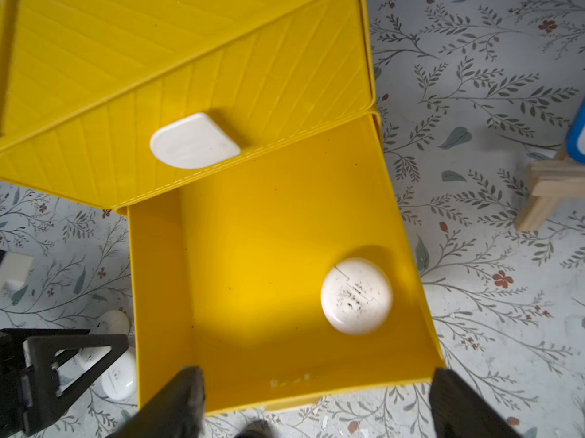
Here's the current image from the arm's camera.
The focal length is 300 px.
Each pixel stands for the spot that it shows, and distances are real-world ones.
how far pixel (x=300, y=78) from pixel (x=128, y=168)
They're about 106 millimetres apart.

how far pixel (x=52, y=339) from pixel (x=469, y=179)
They're about 394 millimetres apart.

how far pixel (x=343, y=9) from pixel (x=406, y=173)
They're about 219 millimetres apart.

